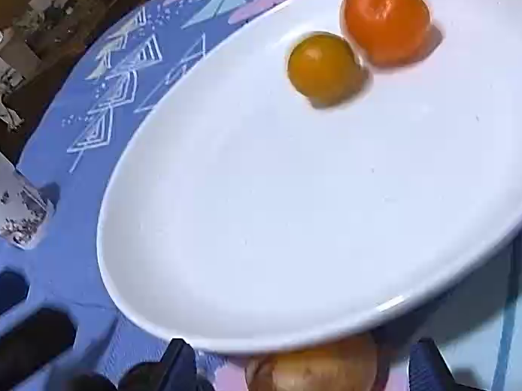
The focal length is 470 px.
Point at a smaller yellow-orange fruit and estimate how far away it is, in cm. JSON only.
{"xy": [325, 68], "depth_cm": 22.5}
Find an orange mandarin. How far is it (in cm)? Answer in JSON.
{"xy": [386, 19], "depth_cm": 21.0}
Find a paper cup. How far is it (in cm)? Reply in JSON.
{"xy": [1, 204], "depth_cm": 33.2}
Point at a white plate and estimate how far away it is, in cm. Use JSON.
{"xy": [242, 237], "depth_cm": 22.2}
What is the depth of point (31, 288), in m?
0.335
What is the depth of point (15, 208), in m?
0.343
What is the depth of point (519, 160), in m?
0.163
